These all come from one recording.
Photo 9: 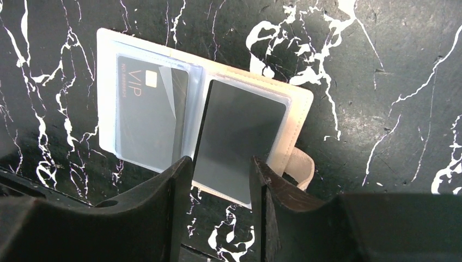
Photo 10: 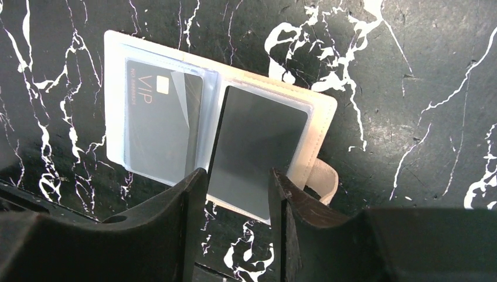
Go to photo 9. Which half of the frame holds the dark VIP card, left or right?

left

